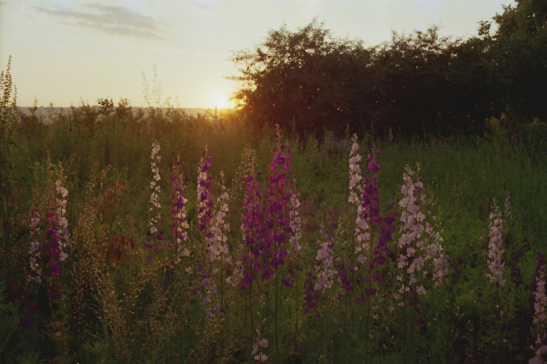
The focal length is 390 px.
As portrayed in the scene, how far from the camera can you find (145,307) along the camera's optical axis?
11.4 ft

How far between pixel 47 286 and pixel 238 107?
16.1m

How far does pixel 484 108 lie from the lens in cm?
1911

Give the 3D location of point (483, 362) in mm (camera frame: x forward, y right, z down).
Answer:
(3105, 1691, 1457)

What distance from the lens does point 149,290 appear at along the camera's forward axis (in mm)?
3598

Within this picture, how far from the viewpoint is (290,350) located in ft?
9.53

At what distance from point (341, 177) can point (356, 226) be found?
6.33m

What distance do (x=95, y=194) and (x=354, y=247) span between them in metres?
4.80

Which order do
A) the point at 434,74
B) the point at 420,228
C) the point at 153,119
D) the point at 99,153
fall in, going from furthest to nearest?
the point at 434,74 → the point at 153,119 → the point at 99,153 → the point at 420,228

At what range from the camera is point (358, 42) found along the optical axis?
60.1ft

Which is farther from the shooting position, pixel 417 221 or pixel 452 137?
pixel 452 137

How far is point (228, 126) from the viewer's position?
62.4ft

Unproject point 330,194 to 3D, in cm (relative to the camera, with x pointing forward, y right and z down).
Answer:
(804, 118, 26)

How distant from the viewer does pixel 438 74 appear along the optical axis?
59.2 feet

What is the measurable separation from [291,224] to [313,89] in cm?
1445

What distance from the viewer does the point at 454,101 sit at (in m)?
19.1

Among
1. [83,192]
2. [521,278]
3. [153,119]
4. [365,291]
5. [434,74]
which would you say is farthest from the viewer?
[434,74]

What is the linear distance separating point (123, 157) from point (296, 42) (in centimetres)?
1031

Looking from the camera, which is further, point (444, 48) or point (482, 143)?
point (444, 48)

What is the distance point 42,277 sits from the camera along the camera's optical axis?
339cm

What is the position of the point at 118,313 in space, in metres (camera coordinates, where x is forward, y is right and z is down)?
(2.33, -0.93, 0.80)

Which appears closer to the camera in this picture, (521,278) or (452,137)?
(521,278)

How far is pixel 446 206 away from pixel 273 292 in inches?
178
